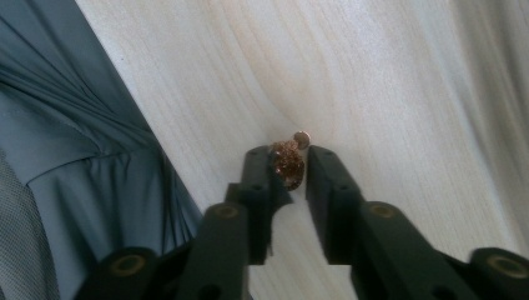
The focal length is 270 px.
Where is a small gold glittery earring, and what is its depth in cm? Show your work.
Position in the image: (287, 161)
Edge pixels: (274, 156), (303, 162)
Apparent span = √((303 − 274)² + (162 − 156)²) = 30 px
True span ≈ 1.0 cm
Distance from the camera = focal length × true span / apparent span = 270 × 1.0 / 30 = 9.0 cm
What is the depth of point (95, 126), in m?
0.17
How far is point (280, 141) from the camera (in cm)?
10.6
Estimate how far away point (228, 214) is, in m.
0.07
